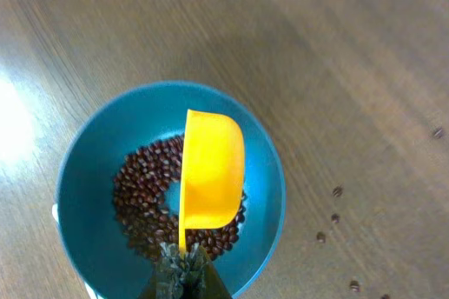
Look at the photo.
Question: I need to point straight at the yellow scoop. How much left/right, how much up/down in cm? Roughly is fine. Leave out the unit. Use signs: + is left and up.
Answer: [-1, 1]

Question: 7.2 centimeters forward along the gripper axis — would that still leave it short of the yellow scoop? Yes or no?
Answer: no

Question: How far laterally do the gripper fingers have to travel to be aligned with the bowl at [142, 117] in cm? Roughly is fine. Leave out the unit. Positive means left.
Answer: 4

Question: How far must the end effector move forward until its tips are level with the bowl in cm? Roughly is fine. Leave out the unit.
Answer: 17

